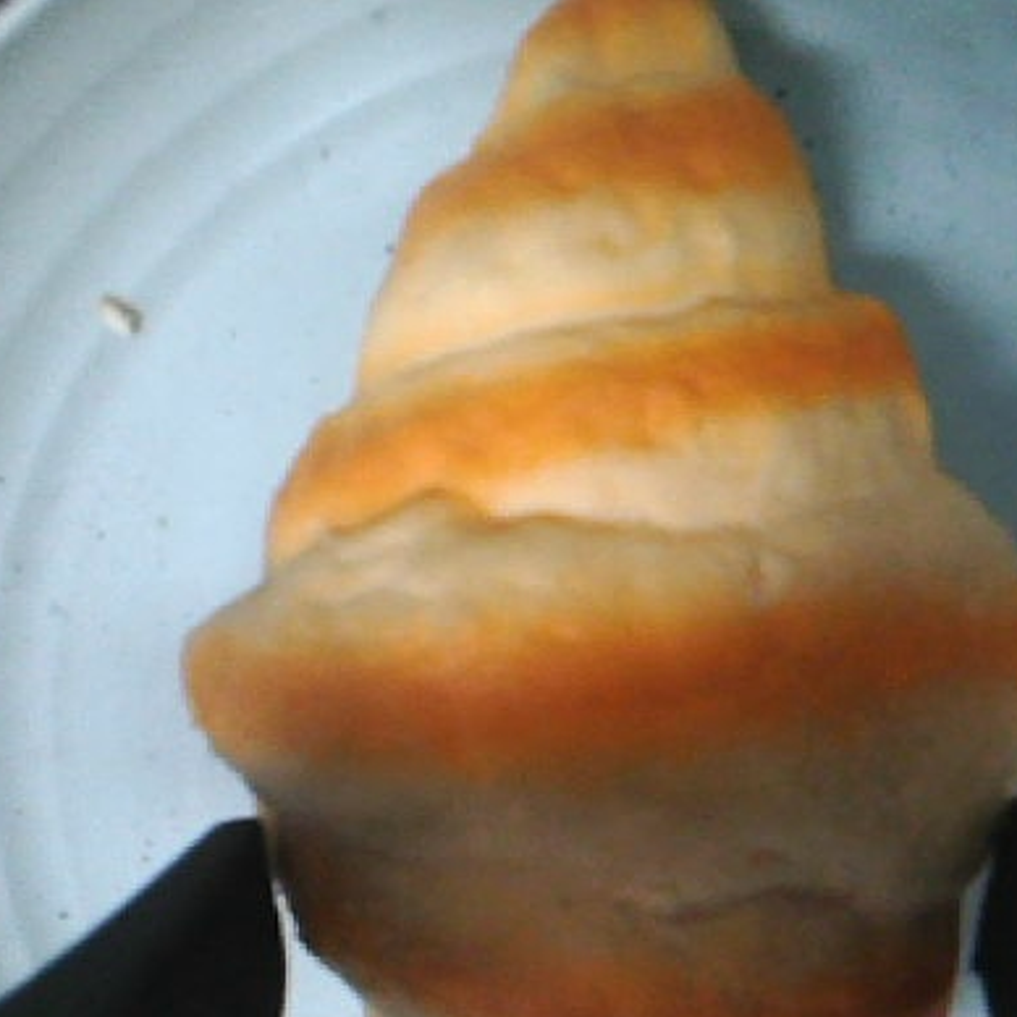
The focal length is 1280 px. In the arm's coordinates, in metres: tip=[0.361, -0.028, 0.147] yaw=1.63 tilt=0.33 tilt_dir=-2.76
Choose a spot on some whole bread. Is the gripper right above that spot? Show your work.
Whole bread: pixel (625, 690)
Spot straight below the gripper: (651, 905)
Offset right in the picture ≈ 0.000 m
Offset up in the picture ≈ 0.022 m
Picture right, in the arm's axes = (cos(yaw), sin(yaw)) = (cos(1.63), sin(1.63)) = (-0.059, 0.998)
Picture up, in the arm's axes = (-sin(yaw), cos(yaw)) = (-0.998, -0.059)
Move = offset right · picture right + offset up · picture up = 0.000 · (-0.059, 0.998) + 0.022 · (-0.998, -0.059) = (-0.022, -0.001) m
Goal = tip + move = (0.361, -0.028) + (-0.022, -0.001) = (0.339, -0.029) m
Length of the move = √((-0.022)² + (-0.001)²) = 0.022 m
Lined up (within 0.02 m)? 0.022 ≥ 0.02, so no
